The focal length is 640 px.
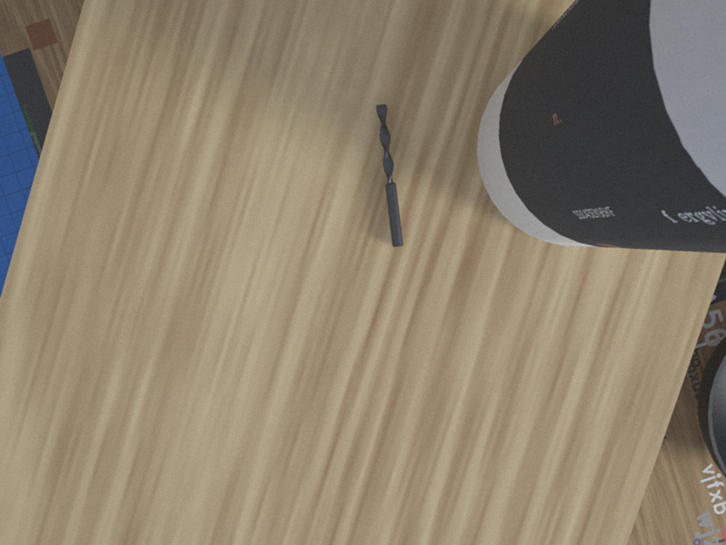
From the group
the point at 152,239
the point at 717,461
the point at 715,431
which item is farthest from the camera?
the point at 715,431

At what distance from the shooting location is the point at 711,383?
0.517 m

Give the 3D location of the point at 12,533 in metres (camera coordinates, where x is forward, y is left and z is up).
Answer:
(0.257, 0.140, -0.104)

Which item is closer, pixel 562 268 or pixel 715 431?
pixel 562 268

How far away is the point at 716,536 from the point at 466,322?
502 mm

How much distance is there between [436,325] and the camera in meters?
0.252

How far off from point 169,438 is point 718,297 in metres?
0.519

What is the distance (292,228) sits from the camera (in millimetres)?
250

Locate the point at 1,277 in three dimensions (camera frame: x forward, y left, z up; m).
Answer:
(1.311, 0.737, -0.011)

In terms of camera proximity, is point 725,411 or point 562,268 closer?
point 562,268

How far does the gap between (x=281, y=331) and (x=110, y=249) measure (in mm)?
74

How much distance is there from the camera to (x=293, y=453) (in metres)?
0.255

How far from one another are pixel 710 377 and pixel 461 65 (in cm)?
40.3

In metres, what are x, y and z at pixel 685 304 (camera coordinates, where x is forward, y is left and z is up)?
(0.252, -0.126, -0.012)

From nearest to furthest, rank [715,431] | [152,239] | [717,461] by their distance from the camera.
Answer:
1. [152,239]
2. [717,461]
3. [715,431]

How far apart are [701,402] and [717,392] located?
6.7cm

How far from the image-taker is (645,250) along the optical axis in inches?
9.86

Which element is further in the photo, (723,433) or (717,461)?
(723,433)

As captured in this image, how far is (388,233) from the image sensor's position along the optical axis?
0.821 ft

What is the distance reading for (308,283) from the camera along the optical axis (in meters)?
0.251

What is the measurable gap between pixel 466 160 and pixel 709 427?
15.59 inches

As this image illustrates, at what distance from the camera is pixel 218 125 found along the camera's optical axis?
9.76 inches

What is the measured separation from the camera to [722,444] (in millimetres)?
571
